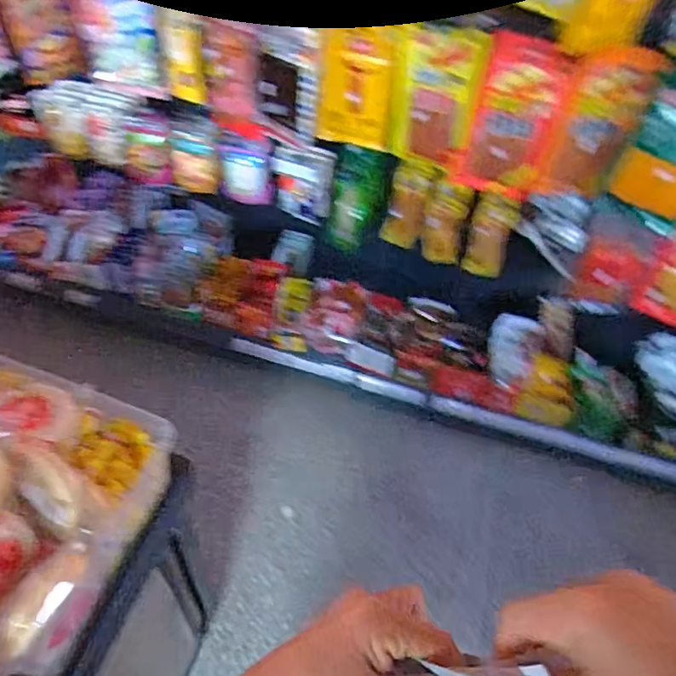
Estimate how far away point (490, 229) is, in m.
1.362
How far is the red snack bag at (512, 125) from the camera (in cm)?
114.5
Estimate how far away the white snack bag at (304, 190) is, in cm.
138.5
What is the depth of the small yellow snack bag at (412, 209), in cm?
138.2
